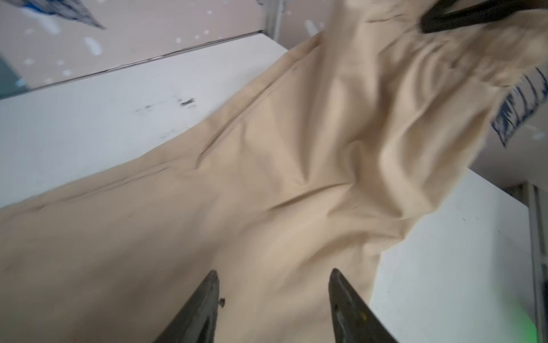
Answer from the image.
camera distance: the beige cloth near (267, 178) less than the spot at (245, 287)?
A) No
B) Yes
A

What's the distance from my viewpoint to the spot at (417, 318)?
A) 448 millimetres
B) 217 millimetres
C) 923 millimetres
B

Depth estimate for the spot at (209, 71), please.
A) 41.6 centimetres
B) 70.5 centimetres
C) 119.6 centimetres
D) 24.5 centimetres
A

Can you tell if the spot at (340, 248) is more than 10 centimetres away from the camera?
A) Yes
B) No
A

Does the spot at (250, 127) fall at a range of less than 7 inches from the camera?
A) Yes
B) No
B

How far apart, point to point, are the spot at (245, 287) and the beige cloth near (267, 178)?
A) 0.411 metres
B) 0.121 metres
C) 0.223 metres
B

